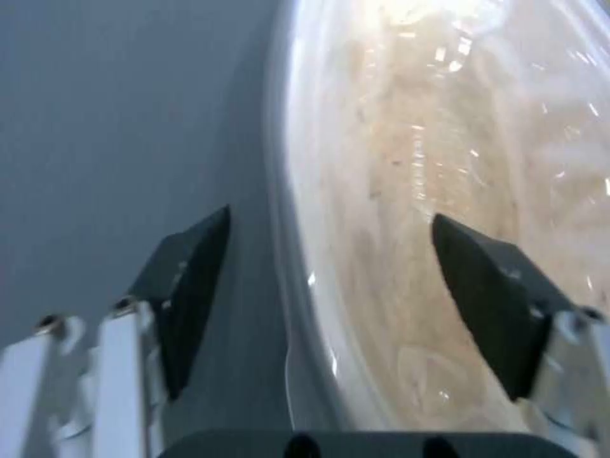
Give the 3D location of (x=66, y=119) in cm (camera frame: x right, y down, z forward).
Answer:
(-10.5, -3.7, 13.7)

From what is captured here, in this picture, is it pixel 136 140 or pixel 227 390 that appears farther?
pixel 136 140

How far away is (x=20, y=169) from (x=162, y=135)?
5.5 centimetres

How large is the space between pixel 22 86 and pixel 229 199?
96 millimetres

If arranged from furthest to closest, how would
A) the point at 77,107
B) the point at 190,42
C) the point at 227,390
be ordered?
the point at 190,42, the point at 77,107, the point at 227,390

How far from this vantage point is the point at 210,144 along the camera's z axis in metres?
0.155

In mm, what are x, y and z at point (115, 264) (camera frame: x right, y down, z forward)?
(-74, 10, 122)

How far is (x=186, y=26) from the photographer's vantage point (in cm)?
17.8

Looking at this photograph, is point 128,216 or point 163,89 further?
point 163,89

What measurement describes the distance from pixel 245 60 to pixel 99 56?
0.074m

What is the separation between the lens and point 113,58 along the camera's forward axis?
15.6cm

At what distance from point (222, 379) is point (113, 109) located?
0.107 m

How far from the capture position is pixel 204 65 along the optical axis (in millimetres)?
172

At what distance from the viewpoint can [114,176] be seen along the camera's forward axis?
13.5 centimetres

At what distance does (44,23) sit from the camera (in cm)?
15.0

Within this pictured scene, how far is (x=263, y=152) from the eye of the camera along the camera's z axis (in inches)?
6.42

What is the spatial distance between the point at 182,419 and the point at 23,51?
144mm

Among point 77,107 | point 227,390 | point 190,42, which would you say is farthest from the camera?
point 190,42

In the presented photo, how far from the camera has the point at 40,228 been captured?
11.9 cm

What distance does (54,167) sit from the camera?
0.420 feet

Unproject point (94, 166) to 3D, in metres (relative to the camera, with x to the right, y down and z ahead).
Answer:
(-0.090, -0.020, 0.133)

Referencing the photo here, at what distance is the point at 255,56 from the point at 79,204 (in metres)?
0.112

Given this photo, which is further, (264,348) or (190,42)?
(190,42)
